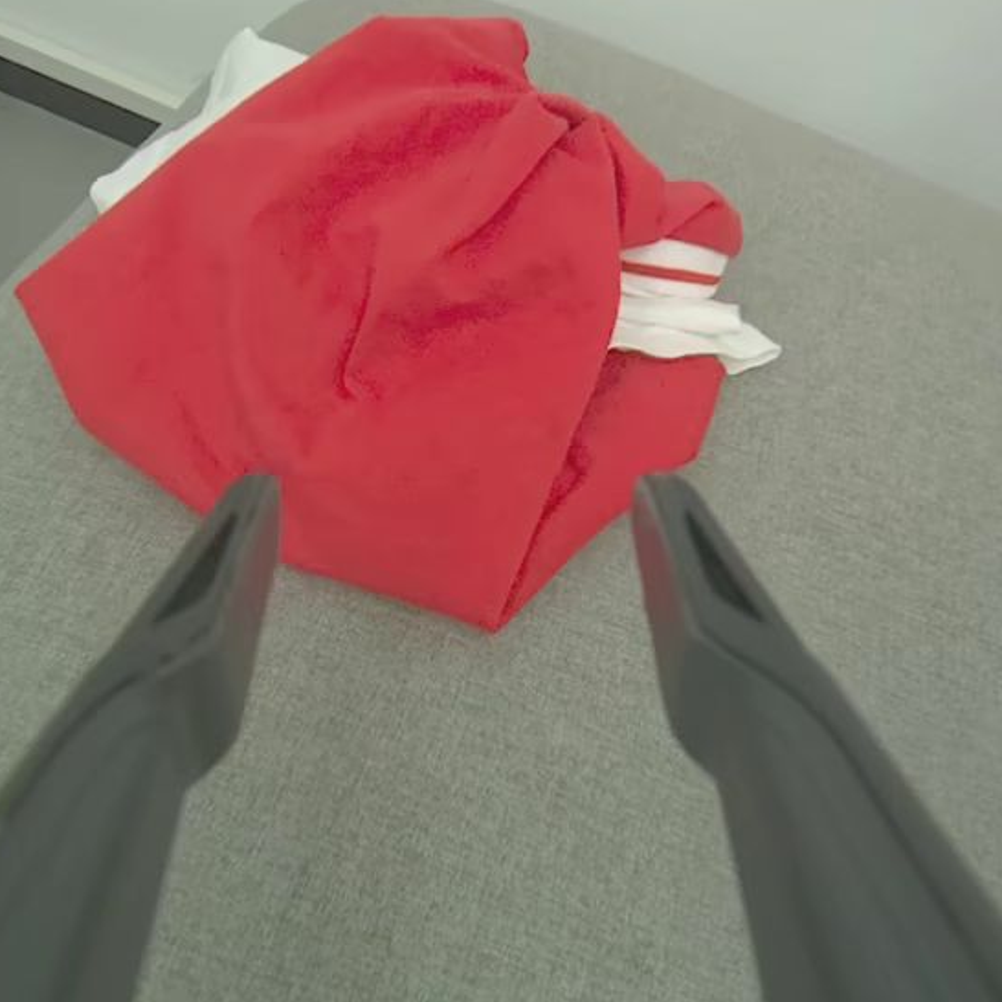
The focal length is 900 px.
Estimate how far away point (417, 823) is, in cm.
19.8
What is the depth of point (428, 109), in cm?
25.2
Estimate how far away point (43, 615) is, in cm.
21.3
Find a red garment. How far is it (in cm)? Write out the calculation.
Location: (323, 318)
Edge pixels: (199, 509), (621, 135)
Size in pixels = sqrt((621 - 199)^2 + (509 - 135)^2) = 564 px
Physical size ≈ 15.0 cm
Distance from the camera = focal length * physical size / size in pixels = 900 * 15.0 / 564 = 23.9 cm
